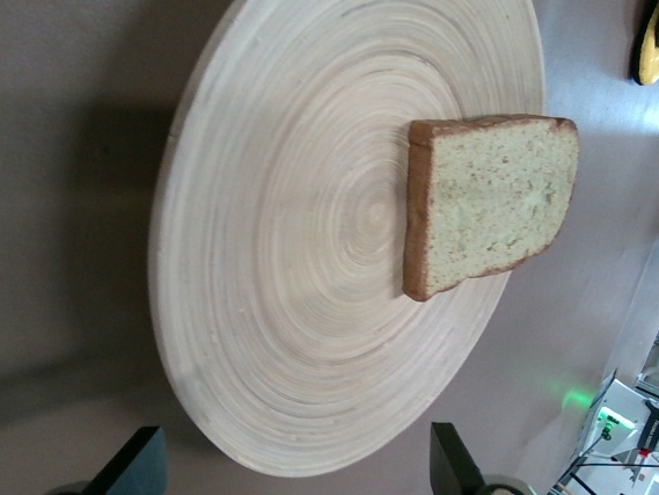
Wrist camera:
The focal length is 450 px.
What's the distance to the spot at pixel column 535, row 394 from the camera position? 69.9 centimetres, roughly.
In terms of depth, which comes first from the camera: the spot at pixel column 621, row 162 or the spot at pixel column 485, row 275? Looks like the spot at pixel column 485, row 275.
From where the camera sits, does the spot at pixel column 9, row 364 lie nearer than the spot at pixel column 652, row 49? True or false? True.
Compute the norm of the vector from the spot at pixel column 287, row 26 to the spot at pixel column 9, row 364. 16.3 centimetres
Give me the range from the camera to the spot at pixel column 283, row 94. 18.6 centimetres.
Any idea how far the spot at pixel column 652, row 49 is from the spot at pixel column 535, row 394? I get 49.5 centimetres.
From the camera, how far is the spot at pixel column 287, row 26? 17.0 centimetres or so.
